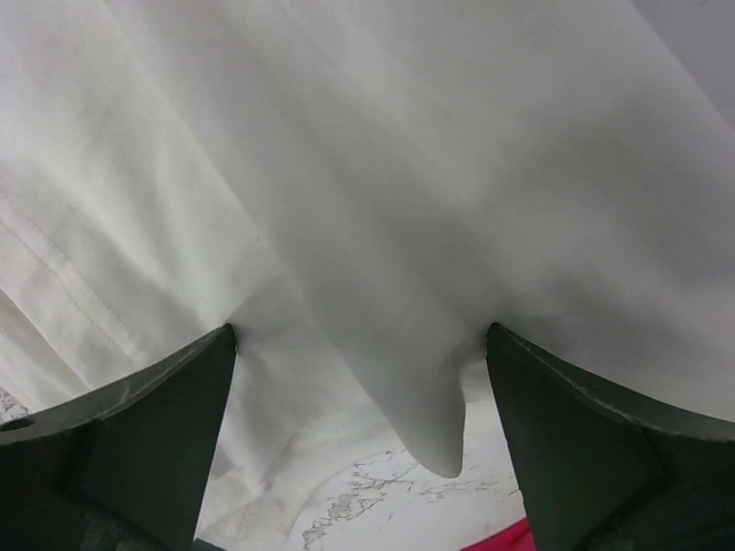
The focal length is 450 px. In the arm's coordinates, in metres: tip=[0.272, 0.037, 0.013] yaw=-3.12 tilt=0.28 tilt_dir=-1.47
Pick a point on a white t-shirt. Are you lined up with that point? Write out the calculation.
White t-shirt: at (361, 183)
Going straight down, the gripper lands at: (360, 329)
Error right in the image ≈ 0.001 m
Error up in the image ≈ 0.051 m
Image right, in the arm's axes = (cos(yaw), sin(yaw)) = (cos(-3.12), sin(-3.12)) = (-1.000, -0.022)
Image up, in the arm's axes = (-sin(yaw), cos(yaw)) = (0.022, -1.000)
Move = error right * image right + error up * image up = 0.001 * (-1.000, -0.022) + 0.051 * (0.022, -1.000) = (0.000, -0.051) m
Target = tip + move = (0.272, 0.037) + (0.000, -0.051) = (0.272, -0.014) m
Distance to move = sqrt(0.000^2 + (-0.051)^2) = 0.051 m
Lined up (within 0.02 m)? 0.051 >= 0.02, so no
